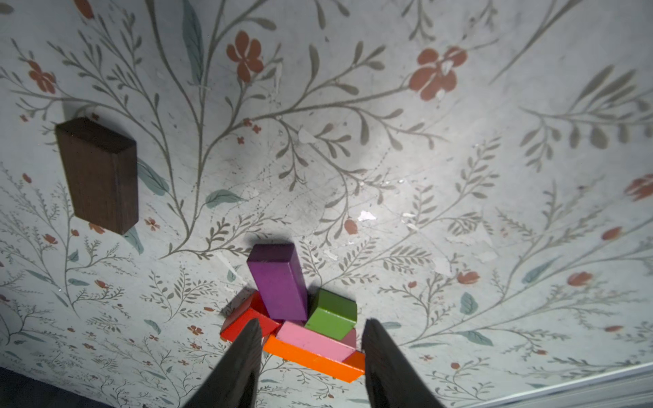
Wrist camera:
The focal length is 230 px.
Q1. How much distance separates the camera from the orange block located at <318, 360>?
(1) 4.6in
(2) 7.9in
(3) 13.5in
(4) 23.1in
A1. (2) 7.9in

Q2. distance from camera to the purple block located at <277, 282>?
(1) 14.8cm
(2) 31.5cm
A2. (1) 14.8cm

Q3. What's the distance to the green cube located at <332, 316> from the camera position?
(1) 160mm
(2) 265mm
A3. (1) 160mm

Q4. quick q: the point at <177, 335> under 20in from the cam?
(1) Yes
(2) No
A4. (1) Yes

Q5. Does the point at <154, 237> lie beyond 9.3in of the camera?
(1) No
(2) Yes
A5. (1) No

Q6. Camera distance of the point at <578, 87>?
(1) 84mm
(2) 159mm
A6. (1) 84mm

